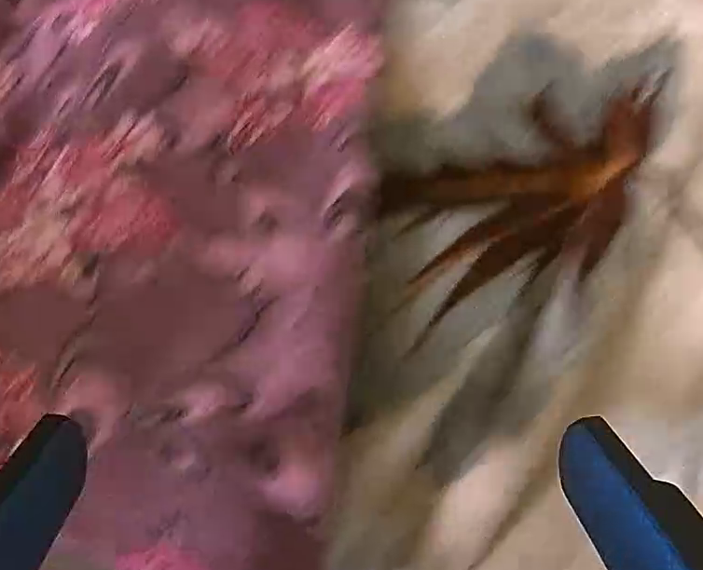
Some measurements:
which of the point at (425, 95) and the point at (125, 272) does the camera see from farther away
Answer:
point at (425, 95)
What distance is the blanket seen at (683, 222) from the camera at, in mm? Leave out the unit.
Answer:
151
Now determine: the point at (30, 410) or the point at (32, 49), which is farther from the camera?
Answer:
point at (32, 49)
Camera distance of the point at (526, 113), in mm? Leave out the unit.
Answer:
169
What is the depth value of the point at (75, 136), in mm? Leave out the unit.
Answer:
161
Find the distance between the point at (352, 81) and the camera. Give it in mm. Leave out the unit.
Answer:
167
